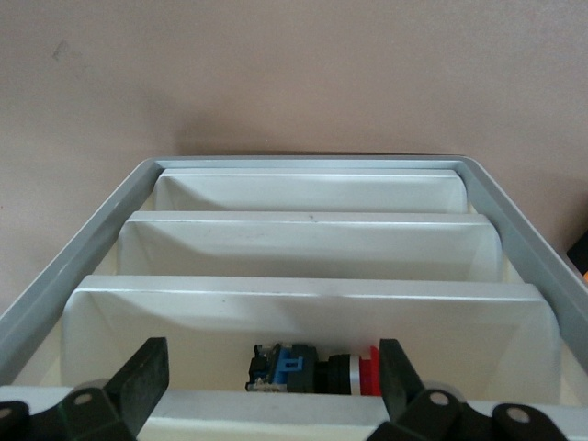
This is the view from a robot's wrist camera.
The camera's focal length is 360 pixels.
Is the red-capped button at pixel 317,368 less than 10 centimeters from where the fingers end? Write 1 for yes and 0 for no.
1
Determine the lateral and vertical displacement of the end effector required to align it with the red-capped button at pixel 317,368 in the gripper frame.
right by 2.2 centimeters, down by 2.7 centimeters
